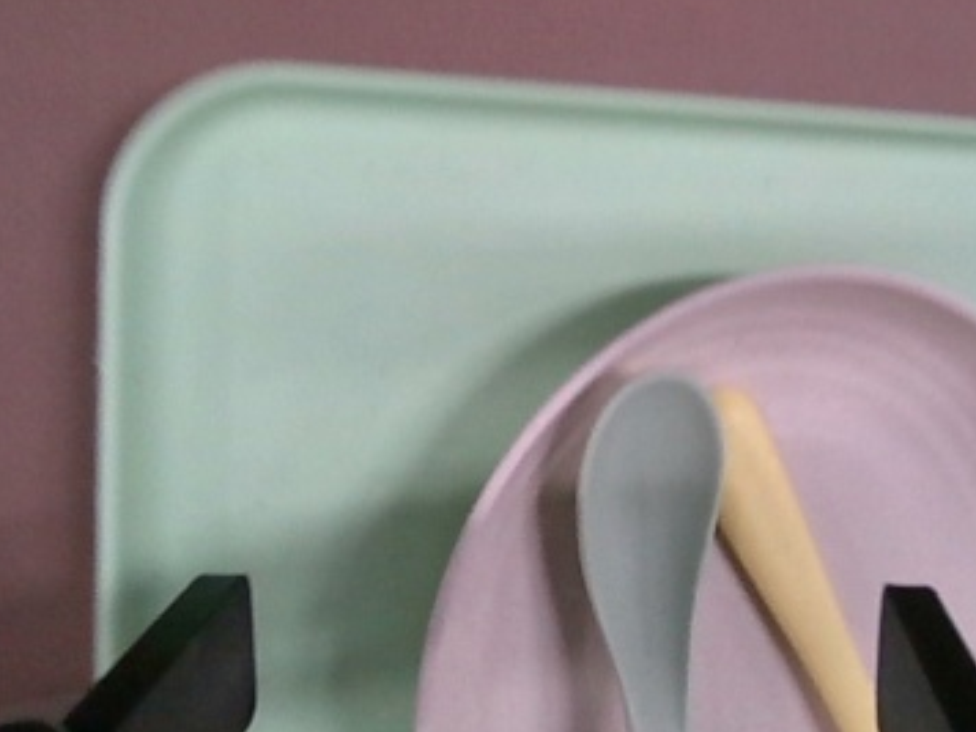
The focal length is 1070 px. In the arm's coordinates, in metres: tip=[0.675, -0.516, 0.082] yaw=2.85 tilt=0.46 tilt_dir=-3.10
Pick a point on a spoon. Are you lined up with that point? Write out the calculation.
Spoon: at (653, 464)
Where the gripper would land: (464, 564)
Offset right in the picture ≈ 0.041 m
Offset up in the picture ≈ 0.017 m
Picture right, in the arm's axes = (cos(yaw), sin(yaw)) = (cos(2.85), sin(2.85)) = (-0.958, 0.287)
Picture up, in the arm's axes = (-sin(yaw), cos(yaw)) = (-0.287, -0.958)
Move = offset right * picture right + offset up * picture up = 0.041 * (-0.958, 0.287) + 0.017 * (-0.287, -0.958) = (-0.044, -0.005) m
Goal = tip + move = (0.675, -0.516) + (-0.044, -0.005) = (0.631, -0.521) m
Distance to move = sqrt((-0.044)^2 + (-0.005)^2) = 0.044 m
Lined up (within 0.02 m)? 0.044 >= 0.02, so no
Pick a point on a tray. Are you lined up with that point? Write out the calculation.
Tray: at (360, 264)
Where the gripper would land: (464, 564)
Offset right in the picture ≈ -0.017 m
Offset up in the picture ≈ 0.062 m
Picture right, in the arm's axes = (cos(yaw), sin(yaw)) = (cos(2.85), sin(2.85)) = (-0.958, 0.287)
Picture up, in the arm's axes = (-sin(yaw), cos(yaw)) = (-0.287, -0.958)
Move = offset right * picture right + offset up * picture up = -0.017 * (-0.958, 0.287) + 0.062 * (-0.287, -0.958) = (-0.002, -0.064) m
Goal = tip + move = (0.675, -0.516) + (-0.002, -0.064) = (0.673, -0.580) m
Distance to move = sqrt((-0.002)^2 + (-0.064)^2) = 0.064 m
Lined up (within 0.02 m)? 0.064 >= 0.02, so no
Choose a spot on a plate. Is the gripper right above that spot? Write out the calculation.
Plate: at (944, 470)
Where the gripper would land: (464, 564)
Offset right in the picture ≈ 0.132 m
Offset up in the picture ≈ 0.007 m
Picture right, in the arm's axes = (cos(yaw), sin(yaw)) = (cos(2.85), sin(2.85)) = (-0.958, 0.287)
Picture up, in the arm's axes = (-sin(yaw), cos(yaw)) = (-0.287, -0.958)
Move = offset right * picture right + offset up * picture up = 0.132 * (-0.958, 0.287) + 0.007 * (-0.287, -0.958) = (-0.128, 0.031) m
Goal = tip + move = (0.675, -0.516) + (-0.128, 0.031) = (0.547, -0.485) m
Distance to move = sqrt((-0.128)^2 + 0.031^2) = 0.132 m
Lined up (within 0.02 m)? 0.132 >= 0.02, so no
